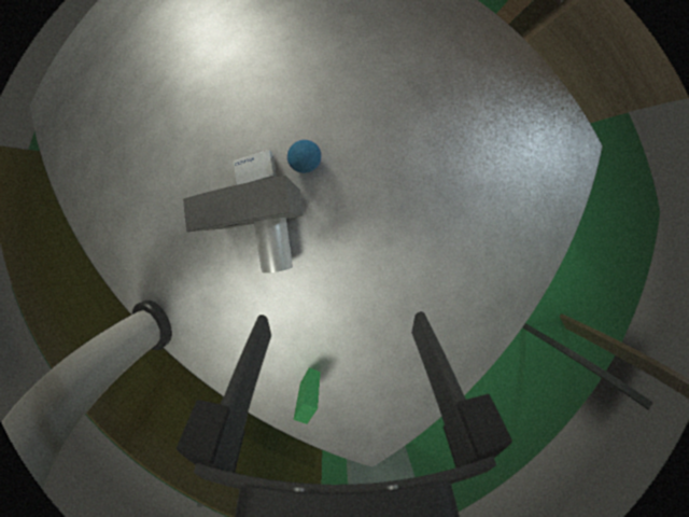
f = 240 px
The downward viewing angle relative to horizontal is 81 degrees.
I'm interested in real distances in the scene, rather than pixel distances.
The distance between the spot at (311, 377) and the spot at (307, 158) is 11.5 in.
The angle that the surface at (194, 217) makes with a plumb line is 90 degrees.
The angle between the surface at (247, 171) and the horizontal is 0 degrees.
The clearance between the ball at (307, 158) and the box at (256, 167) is 0.8 in.
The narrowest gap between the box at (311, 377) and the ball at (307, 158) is 10.9 in.
